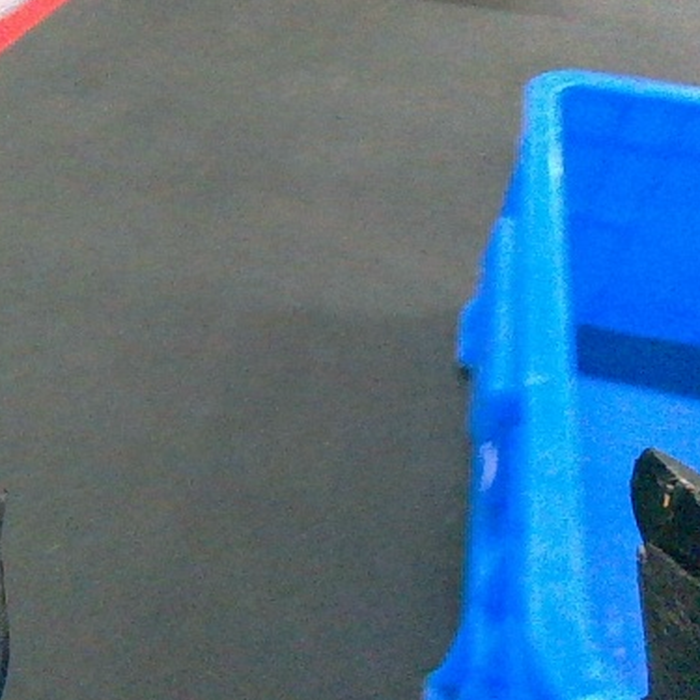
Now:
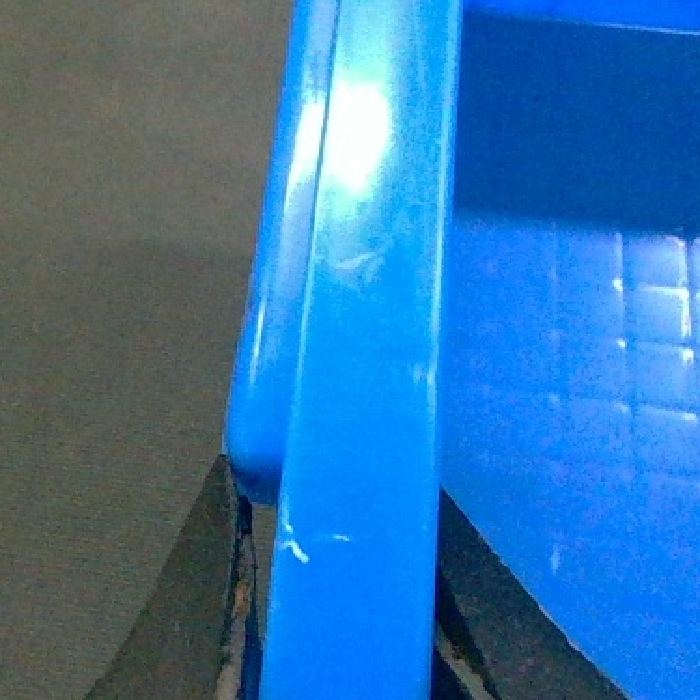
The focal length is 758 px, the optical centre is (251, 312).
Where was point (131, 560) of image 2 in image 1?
[294, 529]
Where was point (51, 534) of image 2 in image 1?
[229, 502]
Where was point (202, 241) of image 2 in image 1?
[353, 313]
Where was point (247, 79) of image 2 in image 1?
[389, 207]
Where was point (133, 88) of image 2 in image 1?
[298, 203]
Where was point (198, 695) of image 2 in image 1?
on the gripper
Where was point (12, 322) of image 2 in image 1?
[201, 350]
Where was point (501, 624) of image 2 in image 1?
on the gripper
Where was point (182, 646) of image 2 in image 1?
on the gripper
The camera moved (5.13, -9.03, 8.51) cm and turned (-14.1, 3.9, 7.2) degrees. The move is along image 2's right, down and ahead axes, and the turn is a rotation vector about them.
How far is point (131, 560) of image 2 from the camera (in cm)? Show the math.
In image 1: (294, 529)
Lens distortion: small
Corrected for the turn = (294, 529) rotated by (14.1, -3.9, -7.2) degrees = (256, 333)
Parallax in y = 333 - 560 = -227 px
Pixels from centre = 333 - 312 = 21 px
Depth = (focal length · move down - pixels from centre · move ahead) / parallax = (758 · (-9.03) - 21 · 8.51) / (-227) = (-6844.74 - 178.71) / (-227) = -7023.45 / (-227) = 30.9 cm
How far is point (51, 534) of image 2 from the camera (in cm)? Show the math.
In image 1: (229, 502)
Lens distortion: small
Corrected for the turn = (229, 502) rotated by (14.1, -3.9, -7.2) degrees = (190, 317)
Parallax in y = 317 - 534 = -217 px
Pixels from centre = 317 - 312 = 5 px
Depth = (focal length · move down - pixels from centre · move ahead) / parallax = (758 · (-9.03) - 5 · 8.51) / (-217) = (-6844.74 - 42.55) / (-217) = -6887.29 / (-217) = 31.7 cm
